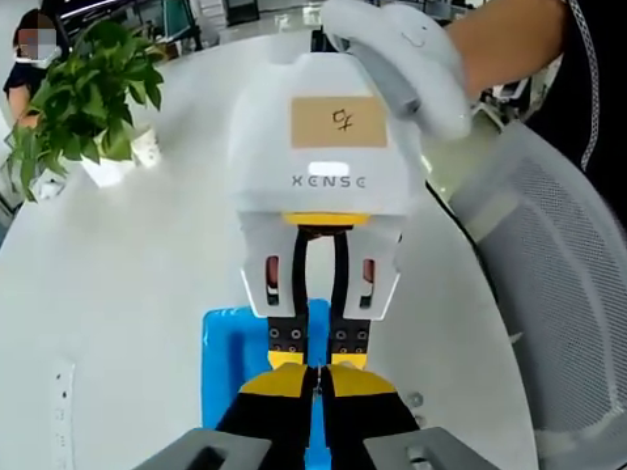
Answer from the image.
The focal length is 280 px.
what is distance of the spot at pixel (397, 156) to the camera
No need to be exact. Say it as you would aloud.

seven centimetres

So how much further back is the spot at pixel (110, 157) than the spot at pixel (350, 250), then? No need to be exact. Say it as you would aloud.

twenty-five centimetres

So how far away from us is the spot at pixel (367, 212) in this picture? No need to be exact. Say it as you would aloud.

eight centimetres

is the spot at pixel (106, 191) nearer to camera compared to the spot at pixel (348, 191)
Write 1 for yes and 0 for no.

0

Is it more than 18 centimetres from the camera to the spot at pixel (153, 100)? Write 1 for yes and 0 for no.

1

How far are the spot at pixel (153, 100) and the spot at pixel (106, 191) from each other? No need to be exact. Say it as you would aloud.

twenty-two centimetres

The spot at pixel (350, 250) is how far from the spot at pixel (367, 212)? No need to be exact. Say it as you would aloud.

seven centimetres

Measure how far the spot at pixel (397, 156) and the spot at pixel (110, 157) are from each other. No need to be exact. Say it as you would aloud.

fifty-two centimetres

